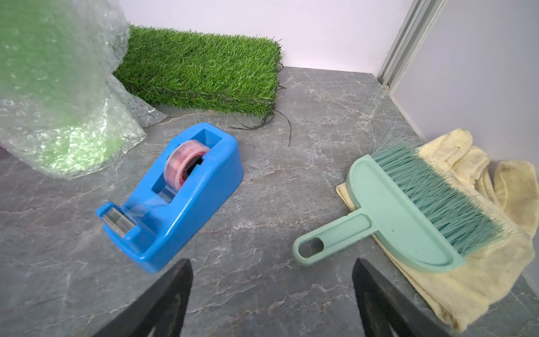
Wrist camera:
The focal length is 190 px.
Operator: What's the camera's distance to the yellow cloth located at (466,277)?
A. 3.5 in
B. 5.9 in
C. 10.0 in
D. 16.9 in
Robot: B
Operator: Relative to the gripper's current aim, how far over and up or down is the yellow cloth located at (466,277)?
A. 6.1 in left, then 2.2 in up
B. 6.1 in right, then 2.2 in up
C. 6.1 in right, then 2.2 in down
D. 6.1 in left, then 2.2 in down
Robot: C
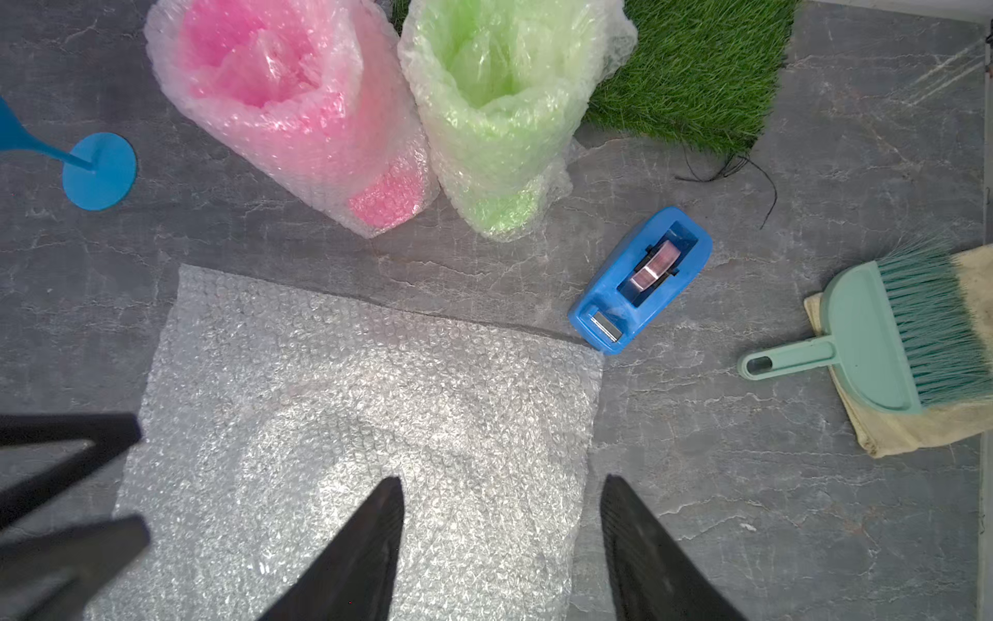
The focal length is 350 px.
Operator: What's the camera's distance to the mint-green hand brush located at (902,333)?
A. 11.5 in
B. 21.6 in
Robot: A
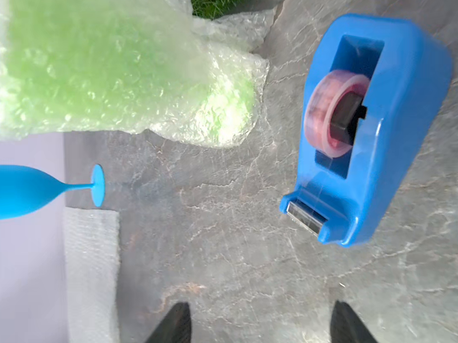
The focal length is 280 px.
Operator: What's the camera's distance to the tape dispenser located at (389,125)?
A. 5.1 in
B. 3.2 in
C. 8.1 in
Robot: A
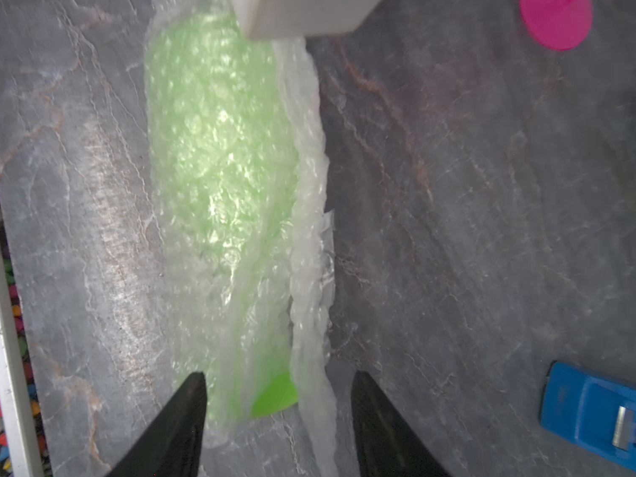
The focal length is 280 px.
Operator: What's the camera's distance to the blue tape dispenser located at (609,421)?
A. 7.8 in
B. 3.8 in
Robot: A
